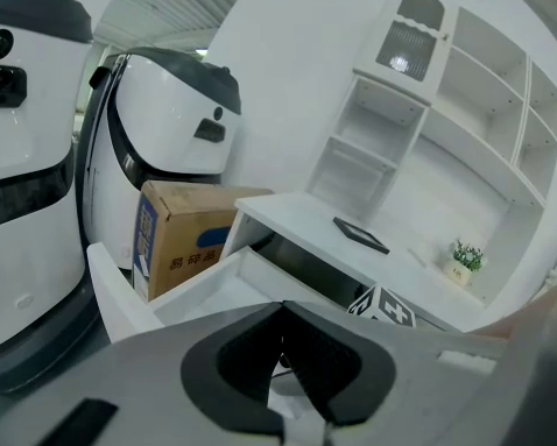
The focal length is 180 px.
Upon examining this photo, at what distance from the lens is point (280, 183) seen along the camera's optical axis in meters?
0.92

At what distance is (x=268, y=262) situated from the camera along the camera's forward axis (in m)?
0.40

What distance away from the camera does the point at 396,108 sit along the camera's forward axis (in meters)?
0.53

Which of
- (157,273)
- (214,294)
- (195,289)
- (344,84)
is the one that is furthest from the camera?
(344,84)

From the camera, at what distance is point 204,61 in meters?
0.95

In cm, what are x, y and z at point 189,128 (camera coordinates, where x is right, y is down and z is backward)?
(-30.5, -31.6, -51.5)

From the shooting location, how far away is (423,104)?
1.362 ft

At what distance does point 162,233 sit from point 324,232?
1.170 feet

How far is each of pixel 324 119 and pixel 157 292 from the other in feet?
3.17

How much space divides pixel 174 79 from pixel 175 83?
0.01 metres

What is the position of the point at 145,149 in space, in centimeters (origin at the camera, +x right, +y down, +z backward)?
(-42.0, -22.4, -45.1)

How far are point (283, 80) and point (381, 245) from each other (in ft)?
3.11

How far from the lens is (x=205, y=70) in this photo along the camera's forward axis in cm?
44.7

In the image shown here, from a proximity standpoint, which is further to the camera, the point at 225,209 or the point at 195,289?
the point at 225,209

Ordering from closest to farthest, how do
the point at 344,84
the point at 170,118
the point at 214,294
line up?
the point at 214,294 < the point at 170,118 < the point at 344,84

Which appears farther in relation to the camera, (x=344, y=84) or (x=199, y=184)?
(x=344, y=84)

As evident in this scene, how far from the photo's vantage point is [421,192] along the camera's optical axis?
2.220 feet

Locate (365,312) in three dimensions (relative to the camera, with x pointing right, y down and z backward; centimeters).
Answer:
(8.6, 9.1, -15.6)

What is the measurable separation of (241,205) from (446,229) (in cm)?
94.5

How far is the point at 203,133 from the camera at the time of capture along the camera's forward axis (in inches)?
22.93

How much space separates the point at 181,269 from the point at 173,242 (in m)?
0.11

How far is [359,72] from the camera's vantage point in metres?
0.46
